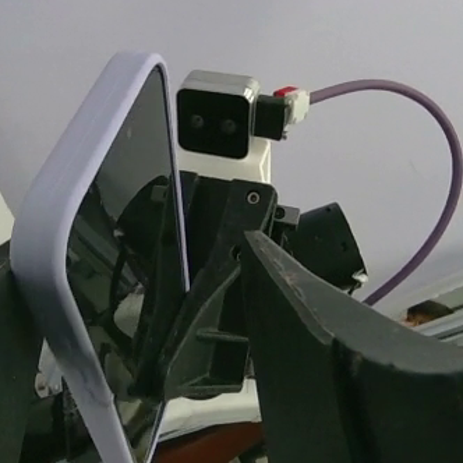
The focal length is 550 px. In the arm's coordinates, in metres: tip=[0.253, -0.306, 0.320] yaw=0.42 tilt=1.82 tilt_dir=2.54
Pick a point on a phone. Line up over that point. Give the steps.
Phone: pixel (81, 271)
Spot straight below the gripper: (127, 247)
Offset right in the picture ~ -0.008 m
Offset up in the picture ~ -0.026 m
Picture right, in the arm's axes = (cos(yaw), sin(yaw)) = (cos(0.42), sin(0.42)) = (0.913, 0.408)
Picture up, in the arm's axes = (-sin(yaw), cos(yaw)) = (-0.408, 0.913)
Move = offset right * picture right + offset up * picture up = -0.008 * (0.913, 0.408) + (-0.026) * (-0.408, 0.913) = (0.003, -0.027) m
Target = tip + move = (0.253, -0.306) + (0.003, -0.027) = (0.256, -0.333) m
Distance to move = sqrt(0.003**2 + (-0.027)**2) = 0.027 m
Lined up to begin with (within 0.02 m)? 0.027 >= 0.02, so no
